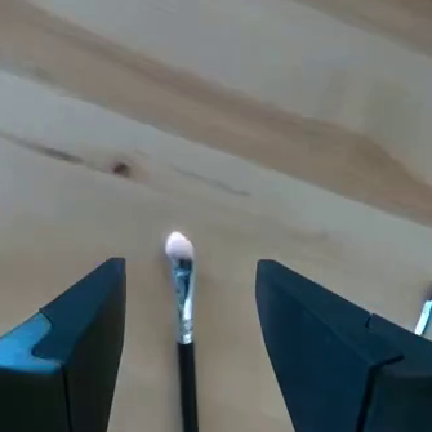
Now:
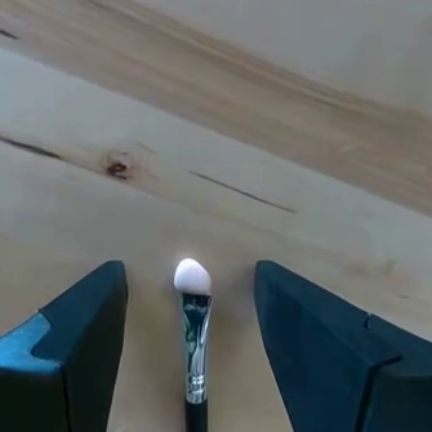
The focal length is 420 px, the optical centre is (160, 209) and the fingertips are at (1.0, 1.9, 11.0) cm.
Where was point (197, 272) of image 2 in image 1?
[183, 243]
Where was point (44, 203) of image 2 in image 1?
[69, 194]
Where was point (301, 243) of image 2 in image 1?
[257, 218]
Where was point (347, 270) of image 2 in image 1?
[293, 238]
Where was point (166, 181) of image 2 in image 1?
[155, 176]
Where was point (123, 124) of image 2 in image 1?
[124, 137]
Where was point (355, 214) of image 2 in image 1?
[294, 197]
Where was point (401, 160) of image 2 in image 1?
[324, 158]
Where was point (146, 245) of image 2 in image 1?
[143, 224]
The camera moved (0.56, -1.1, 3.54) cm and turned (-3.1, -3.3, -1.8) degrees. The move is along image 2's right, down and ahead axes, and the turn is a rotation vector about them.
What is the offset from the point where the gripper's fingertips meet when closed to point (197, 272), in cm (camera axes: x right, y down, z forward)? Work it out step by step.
In image 1: (183, 243)
Lens distortion: small
With the camera's turn undone = (183, 243) rotated by (3.1, 3.3, 1.8) degrees = (207, 221)
Shift in y = 221 − 272 = -51 px
Pixels from centre = 221 − 209 = 12 px
Depth = (focal length × move down − pixels from centre × move ahead) ÷ shift = (420 × (-1.1) − 12 × 3.54) ÷ (-51) = (-462 − 42.48) ÷ (-51) = -504.48 ÷ (-51) = 9.9 cm
Right of the camera = (x − centre x) × depth ÷ focal length = (197 − 160) × 9.9 ÷ 420 = 0.9 cm
Down from the camera = (y − centre y) × depth ÷ focal length = (272 − 209) × 9.9 ÷ 420 = 1.5 cm
Offset = (right, down, depth) − fingertips = (0.9, 1.5, 9.9) − (1.0, 1.9, 11.0) = (-0.1, -0.4, -1.1) cm
Between the fingers? yes
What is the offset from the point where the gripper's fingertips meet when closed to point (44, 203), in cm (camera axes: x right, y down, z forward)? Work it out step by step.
In image 1: (69, 194)
Lens distortion: small
With the camera's turn undone = (69, 194) rotated by (3.1, 3.3, 1.8) degrees = (95, 169)
Shift in x = 95 − 44 = 51 px
Pixels from centre = 95 − 160 = -65 px
Depth = (focal length × move right − pixels from centre × move ahead) ÷ shift = (420 × 0.56 − (-65) × 3.54) ÷ 51 = (235.2 − (-230.1)) ÷ 51 = 465.3 ÷ 51 = 9.1 cm
Right of the camera = (x − centre x) × depth ÷ focal length = (44 − 160) × 9.1 ÷ 420 = -2.5 cm
Down from the camera = (y − centre y) × depth ÷ focal length = (203 − 209) × 9.1 ÷ 420 = -0.1 cm
Offset = (right, down, depth) − fingertips = (-2.5, -0.1, 9.1) − (1.0, 1.9, 11.0) = (-3.5, -2.0, -1.9) cm
Between the fingers? no
